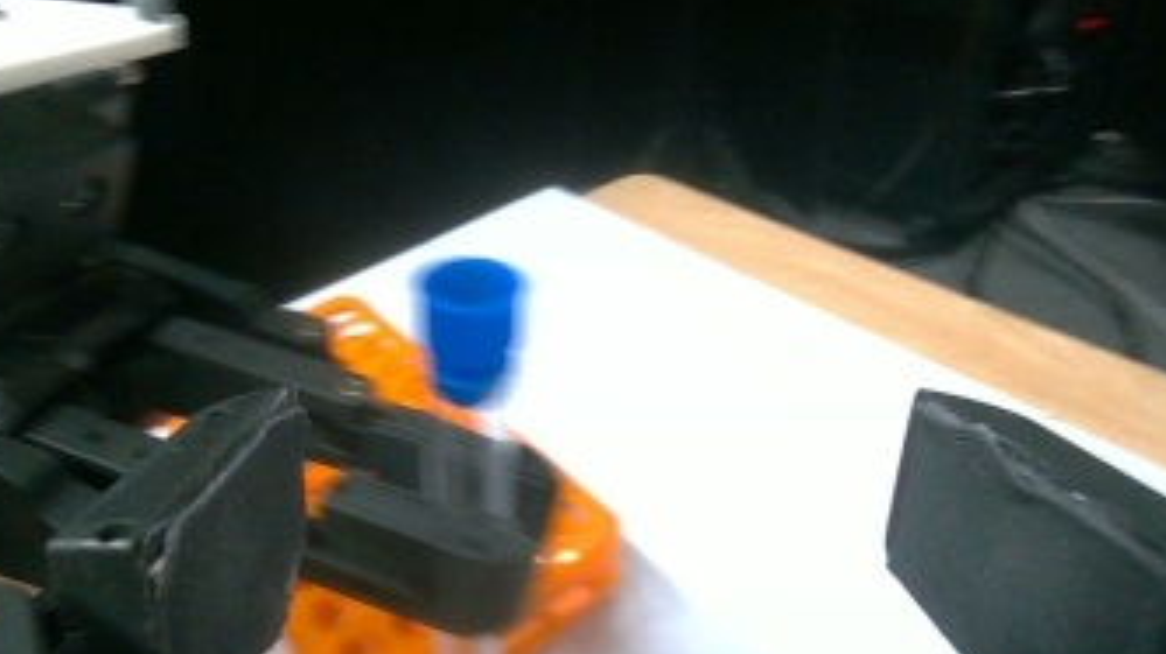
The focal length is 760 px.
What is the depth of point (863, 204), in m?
1.517
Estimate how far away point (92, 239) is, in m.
0.165
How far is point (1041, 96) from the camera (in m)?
1.526
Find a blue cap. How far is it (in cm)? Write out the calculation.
Location: (467, 285)
Edges: (470, 260), (470, 403)
Span in the image = 403 - 260 = 143 px
Real span ≈ 2.2 cm
Depth = focal length × real span / span in the image = 760 × 2.2 / 143 = 11.7 cm
